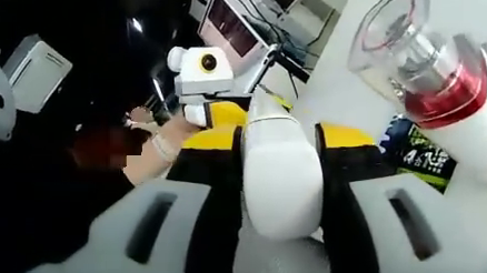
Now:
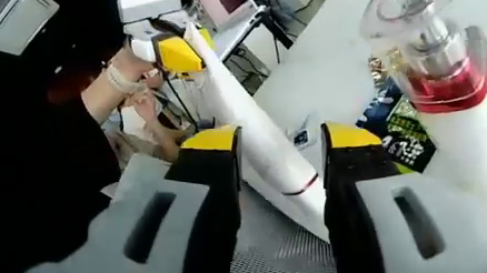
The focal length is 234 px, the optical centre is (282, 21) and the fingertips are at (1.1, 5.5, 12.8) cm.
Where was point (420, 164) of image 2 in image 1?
[447, 172]
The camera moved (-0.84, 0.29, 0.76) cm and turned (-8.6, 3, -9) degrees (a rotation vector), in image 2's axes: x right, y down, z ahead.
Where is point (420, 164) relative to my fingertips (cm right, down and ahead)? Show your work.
Same point in image 1: (447, 172)
Lens distortion: too large to triangulate
Depth ~ 14.6 cm
Right of the camera ~ 11.9 cm
Down from the camera ~ 12.3 cm
Offset = (right, down, depth) - fingertips = (11.9, 12.3, 14.6) - (1.1, 5.5, 12.8) = (10.8, 6.8, 1.8) cm
Between the fingers? no
